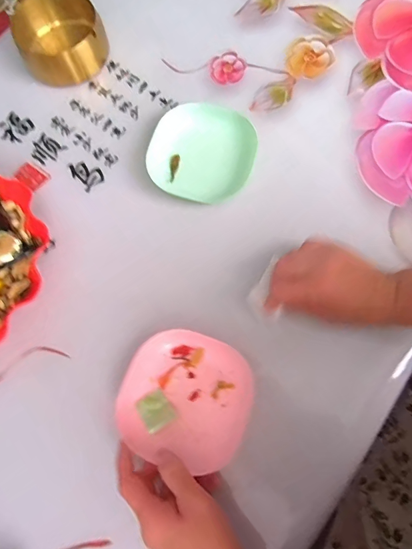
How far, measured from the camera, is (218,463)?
369 millimetres

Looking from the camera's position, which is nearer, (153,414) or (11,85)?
(153,414)

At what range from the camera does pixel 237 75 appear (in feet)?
1.694

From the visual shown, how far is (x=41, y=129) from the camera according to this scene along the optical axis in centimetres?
50.7

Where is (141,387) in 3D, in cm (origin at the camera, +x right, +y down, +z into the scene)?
(-6.7, 11.8, 40.7)

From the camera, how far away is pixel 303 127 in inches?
19.67

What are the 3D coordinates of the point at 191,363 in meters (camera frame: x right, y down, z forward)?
(-0.016, 0.096, 0.417)

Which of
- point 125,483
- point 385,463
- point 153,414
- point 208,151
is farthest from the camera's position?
point 385,463

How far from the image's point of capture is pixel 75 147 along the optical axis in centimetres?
49.8

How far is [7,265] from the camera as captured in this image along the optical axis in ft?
1.437

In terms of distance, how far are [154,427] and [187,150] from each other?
1.057 ft

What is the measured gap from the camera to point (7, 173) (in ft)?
1.604

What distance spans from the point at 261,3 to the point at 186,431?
57.7 centimetres

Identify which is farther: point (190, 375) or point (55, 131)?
point (55, 131)

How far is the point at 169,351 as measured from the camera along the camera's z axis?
422 millimetres

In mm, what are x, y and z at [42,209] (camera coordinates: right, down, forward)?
(-201, -79, 473)

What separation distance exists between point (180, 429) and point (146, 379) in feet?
0.202

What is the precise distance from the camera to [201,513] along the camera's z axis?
316 millimetres

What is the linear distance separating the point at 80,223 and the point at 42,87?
21.1 cm

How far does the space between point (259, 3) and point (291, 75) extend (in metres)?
0.131

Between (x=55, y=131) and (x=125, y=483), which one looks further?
(x=55, y=131)

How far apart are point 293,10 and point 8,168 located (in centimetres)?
45.0

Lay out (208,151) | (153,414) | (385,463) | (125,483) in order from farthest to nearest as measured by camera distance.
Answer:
(385,463) > (208,151) > (153,414) > (125,483)
